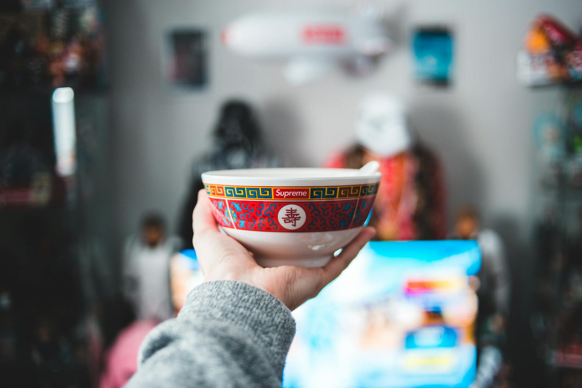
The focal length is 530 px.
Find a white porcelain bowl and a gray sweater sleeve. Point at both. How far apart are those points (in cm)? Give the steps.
White porcelain bowl: at (291, 210), depth ≈ 45.0 cm
Gray sweater sleeve: at (219, 341), depth ≈ 40.2 cm
Offset across the image ≈ 11.2 cm
Depth offset = 45.0 - 40.2 = 4.8 cm
Total distance = sqrt(offset across the image^2 + depth offset^2) = sqrt(11.2^2 + 4.8^2) = 12.2 cm
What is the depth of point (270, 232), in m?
0.457
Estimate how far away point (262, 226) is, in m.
0.457
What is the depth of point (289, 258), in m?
0.469
